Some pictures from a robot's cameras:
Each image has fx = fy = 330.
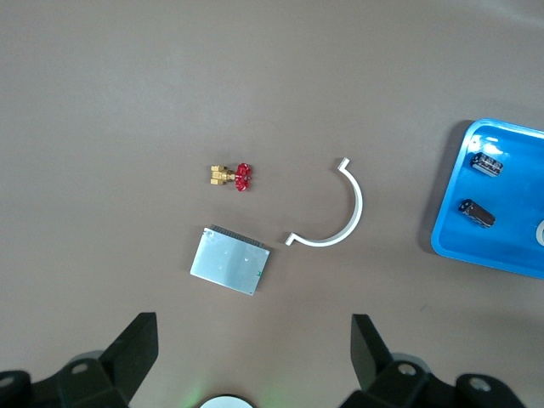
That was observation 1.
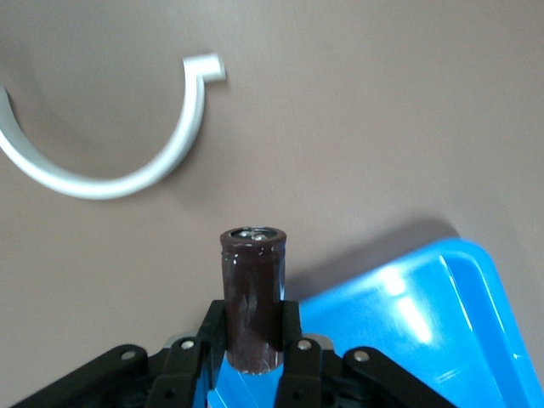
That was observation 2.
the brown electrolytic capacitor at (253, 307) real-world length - 6.6 cm
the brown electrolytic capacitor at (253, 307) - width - 2.6 cm
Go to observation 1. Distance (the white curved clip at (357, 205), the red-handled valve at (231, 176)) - 24.2 cm
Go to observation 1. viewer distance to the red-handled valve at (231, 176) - 61.1 cm
